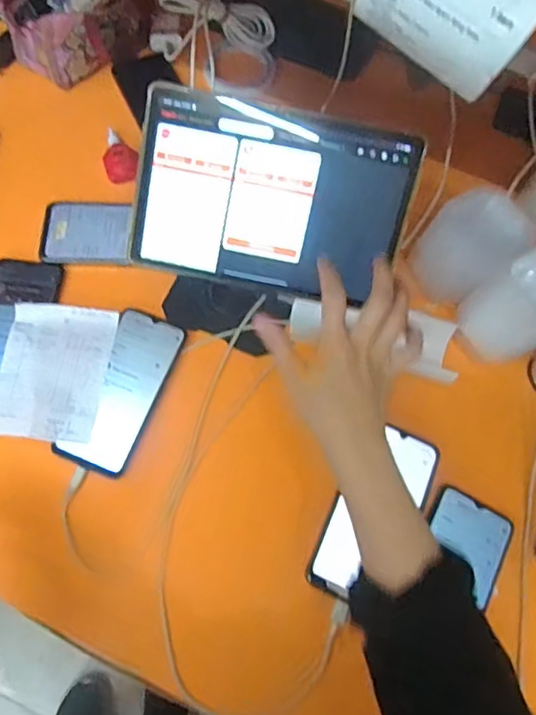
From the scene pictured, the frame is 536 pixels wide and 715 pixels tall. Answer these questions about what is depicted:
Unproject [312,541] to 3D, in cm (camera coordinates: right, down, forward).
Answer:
(4.0, 16.9, 51.2)

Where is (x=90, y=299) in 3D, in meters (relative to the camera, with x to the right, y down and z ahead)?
(-0.199, -0.064, 0.597)

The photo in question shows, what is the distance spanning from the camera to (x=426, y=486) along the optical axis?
0.54 meters

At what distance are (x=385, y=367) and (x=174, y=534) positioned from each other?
245 millimetres

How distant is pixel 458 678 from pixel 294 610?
156mm

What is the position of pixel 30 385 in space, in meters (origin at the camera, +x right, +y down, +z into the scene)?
(-0.233, 0.027, 0.523)

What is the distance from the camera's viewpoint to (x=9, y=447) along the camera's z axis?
0.51 metres

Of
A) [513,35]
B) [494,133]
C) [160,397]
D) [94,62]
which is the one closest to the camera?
[513,35]

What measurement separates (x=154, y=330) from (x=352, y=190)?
0.24 meters

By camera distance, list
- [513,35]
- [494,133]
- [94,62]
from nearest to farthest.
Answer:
[513,35] < [94,62] < [494,133]

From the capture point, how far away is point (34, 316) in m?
0.55

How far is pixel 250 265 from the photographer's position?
527 mm

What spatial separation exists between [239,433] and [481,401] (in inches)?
9.56

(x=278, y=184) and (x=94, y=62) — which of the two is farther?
(x=94, y=62)

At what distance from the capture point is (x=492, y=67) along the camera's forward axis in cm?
26.3

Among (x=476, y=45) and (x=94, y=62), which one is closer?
(x=476, y=45)

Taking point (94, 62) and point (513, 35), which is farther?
point (94, 62)

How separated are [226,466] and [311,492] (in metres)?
0.08

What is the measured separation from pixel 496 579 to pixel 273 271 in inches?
14.01

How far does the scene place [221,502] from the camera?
20.36 inches

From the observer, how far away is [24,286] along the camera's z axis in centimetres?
57.1

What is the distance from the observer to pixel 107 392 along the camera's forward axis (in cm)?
53.6

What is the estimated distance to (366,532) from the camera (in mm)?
387
